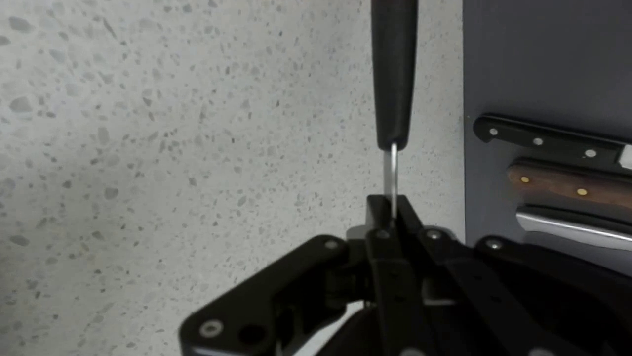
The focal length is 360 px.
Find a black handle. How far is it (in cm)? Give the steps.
Position in the image: (393, 73)
Edges: (373, 75), (414, 75)
Apparent size = 414 - 373 = 41 px
True size ~ 1.6 cm
Distance from the camera = focal length * true size / apparent size = 360 * 1.6 / 41 = 14.0 cm
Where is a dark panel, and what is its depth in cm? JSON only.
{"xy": [543, 59], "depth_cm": 28.0}
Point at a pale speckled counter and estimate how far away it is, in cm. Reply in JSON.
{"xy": [148, 198], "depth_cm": 14.0}
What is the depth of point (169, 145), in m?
0.140
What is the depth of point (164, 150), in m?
0.139
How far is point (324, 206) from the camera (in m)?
0.227
